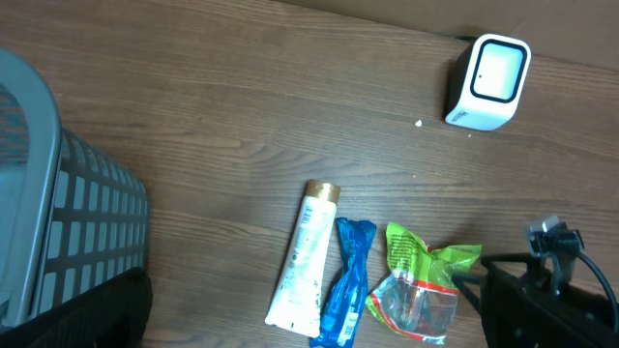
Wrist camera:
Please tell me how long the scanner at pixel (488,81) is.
Roughly 6 in.

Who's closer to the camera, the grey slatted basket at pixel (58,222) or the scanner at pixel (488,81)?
The grey slatted basket.

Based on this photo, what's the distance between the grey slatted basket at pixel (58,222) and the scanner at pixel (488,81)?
Roughly 21 in.

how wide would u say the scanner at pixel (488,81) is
Roughly 4 in.

